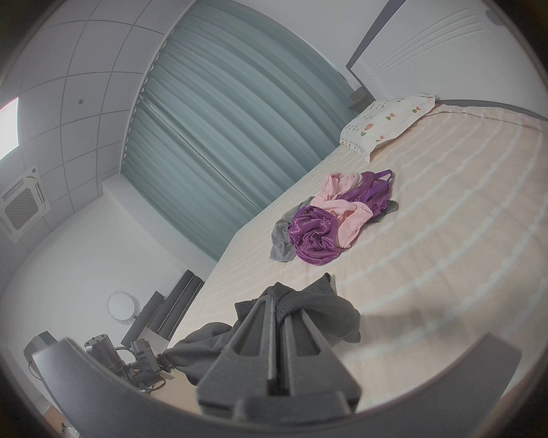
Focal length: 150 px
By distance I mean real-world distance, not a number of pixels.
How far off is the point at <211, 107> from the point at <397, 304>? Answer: Around 2.04 meters.
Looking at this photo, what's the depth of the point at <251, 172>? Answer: Around 1.74 meters.
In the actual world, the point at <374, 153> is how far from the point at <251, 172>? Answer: Around 1.40 meters.
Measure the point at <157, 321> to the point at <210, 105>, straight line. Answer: Around 2.98 meters.
